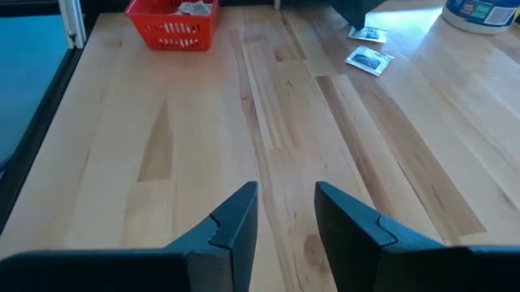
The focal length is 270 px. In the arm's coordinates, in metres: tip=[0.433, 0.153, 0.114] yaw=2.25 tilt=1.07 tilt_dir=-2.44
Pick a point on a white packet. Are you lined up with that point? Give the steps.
White packet: pixel (366, 59)
Where the gripper would land if lowered vertically: (283, 275)
Gap right in the image: about 0.132 m
Gap up in the image: about 0.289 m
Image right, in the arm's axes = (cos(yaw), sin(yaw)) = (cos(2.25), sin(2.25)) = (-0.628, 0.778)
Image up, in the arm's axes = (-sin(yaw), cos(yaw)) = (-0.778, -0.628)
Move = gap right * image right + gap up * image up = 0.132 * (-0.628, 0.778) + 0.289 * (-0.778, -0.628) = (-0.308, -0.079) m
Goal = tip + move = (0.433, 0.153) + (-0.308, -0.079) = (0.125, 0.074) m
Length of the move = sqrt((-0.308)^2 + (-0.079)^2) = 0.318 m
Lined up (within 0.02 m)? 0.318 >= 0.02, so no
